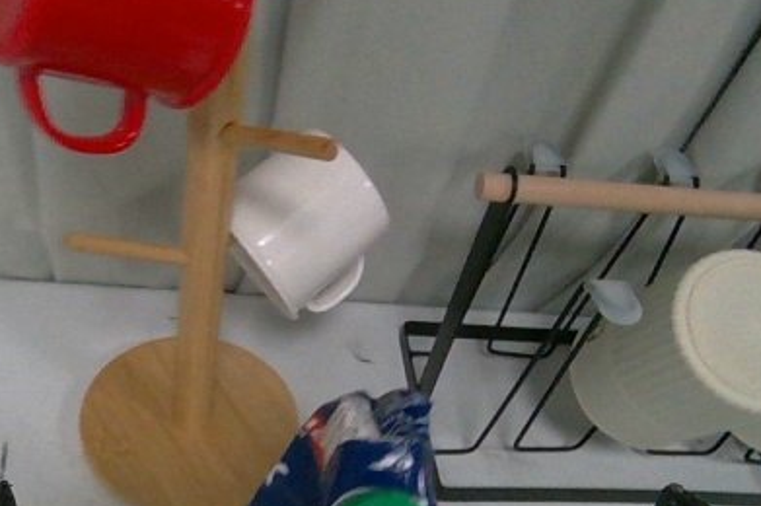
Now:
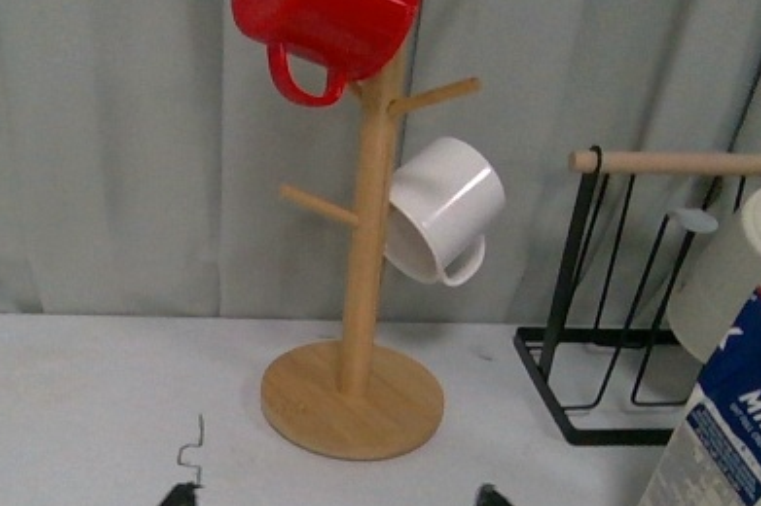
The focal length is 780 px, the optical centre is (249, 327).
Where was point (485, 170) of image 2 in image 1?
[362, 187]
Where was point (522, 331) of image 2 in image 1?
[411, 327]
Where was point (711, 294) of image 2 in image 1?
[623, 370]
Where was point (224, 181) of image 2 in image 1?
[35, 148]
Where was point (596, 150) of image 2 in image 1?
[511, 174]
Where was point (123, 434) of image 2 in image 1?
out of view
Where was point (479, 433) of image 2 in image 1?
hidden
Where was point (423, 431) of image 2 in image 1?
hidden
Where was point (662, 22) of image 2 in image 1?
out of view
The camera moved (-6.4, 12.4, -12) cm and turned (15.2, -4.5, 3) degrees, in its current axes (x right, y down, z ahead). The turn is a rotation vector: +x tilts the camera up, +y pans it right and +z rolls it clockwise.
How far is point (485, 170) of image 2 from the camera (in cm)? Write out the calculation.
Match in image 1: (362, 187)
Lens distortion: small
Without the rotation = (362, 187) rotated by (-15.2, 4.5, -3) degrees = (422, 388)
Parallax in y = 388 − 170 = 218 px
Pixels from centre = 388 − 327 = 61 px
Depth = (focal length × move down − pixels from centre × move ahead) ÷ parallax = (780 × 12.4 − 61 × (-12)) ÷ 218 = (9672 − (-732)) ÷ 218 = 10404 ÷ 218 = 47.7 cm
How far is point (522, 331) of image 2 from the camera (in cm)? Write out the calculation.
Match in image 1: (411, 327)
Lens distortion: small
Without the rotation = (411, 327) rotated by (-15.2, 4.5, -3) degrees = (489, 530)
Parallax in y = 530 − 331 = 199 px
Pixels from centre = 530 − 327 = 203 px
Depth = (focal length × move down − pixels from centre × move ahead) ÷ parallax = (780 × 12.4 − 203 × (-12)) ÷ 199 = (9672 − (-2436)) ÷ 199 = 12108 ÷ 199 = 60.8 cm
